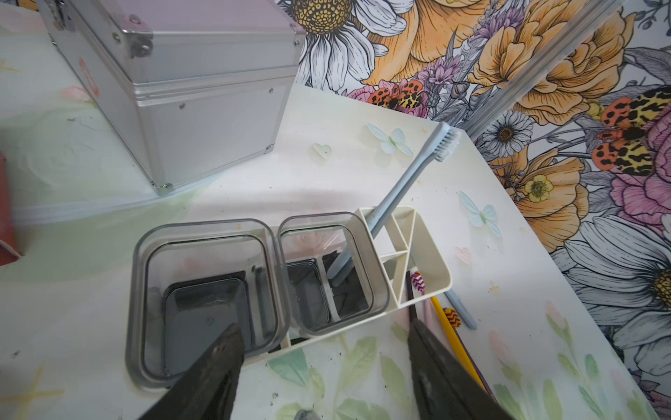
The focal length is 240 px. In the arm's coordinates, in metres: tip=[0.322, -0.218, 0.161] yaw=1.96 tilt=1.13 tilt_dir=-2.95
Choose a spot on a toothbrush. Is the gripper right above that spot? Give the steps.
Toothbrush: pixel (441, 143)
Spot straight below the gripper: (289, 352)
Gap right in the picture: about 0.079 m
Gap up in the picture: about 0.116 m
Picture right, in the arm's axes = (cos(yaw), sin(yaw)) = (cos(1.96), sin(1.96)) = (-0.379, 0.925)
Picture up, in the arm's axes = (-sin(yaw), cos(yaw)) = (-0.925, -0.379)
Move = gap right * picture right + gap up * picture up = 0.079 * (-0.379, 0.925) + 0.116 * (-0.925, -0.379) = (-0.137, 0.029) m
New position = tip + move = (0.322, -0.218) + (-0.137, 0.029) = (0.185, -0.189) m
Length of the move = sqrt((-0.137)^2 + 0.029^2) = 0.140 m
Lined up (within 0.02 m)? 0.140 >= 0.02, so no
